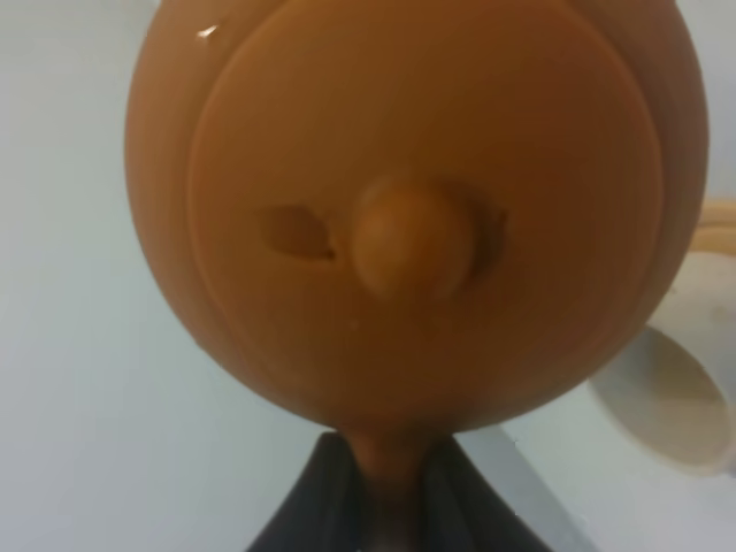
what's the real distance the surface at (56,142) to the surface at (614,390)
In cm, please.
33 centimetres
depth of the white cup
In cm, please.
The camera is 19 centimetres from the white cup.
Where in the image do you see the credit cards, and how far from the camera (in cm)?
I can't tell, because I don't see any credit cards.
